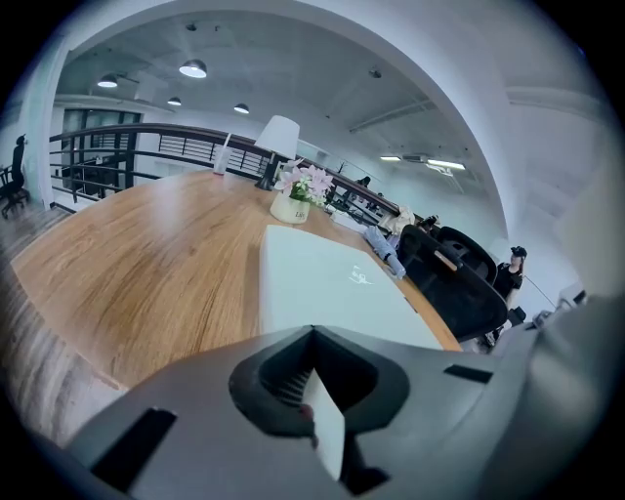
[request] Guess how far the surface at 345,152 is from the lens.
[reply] 503.7 cm
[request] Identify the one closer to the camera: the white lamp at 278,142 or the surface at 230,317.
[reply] the surface at 230,317
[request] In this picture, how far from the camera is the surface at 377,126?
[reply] 373.6 cm
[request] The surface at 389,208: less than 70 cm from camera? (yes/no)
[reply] no
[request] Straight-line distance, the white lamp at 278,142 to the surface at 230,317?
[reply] 74.9 cm
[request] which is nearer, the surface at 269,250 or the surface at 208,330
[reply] the surface at 208,330
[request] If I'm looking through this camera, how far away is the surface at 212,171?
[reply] 69.2 cm
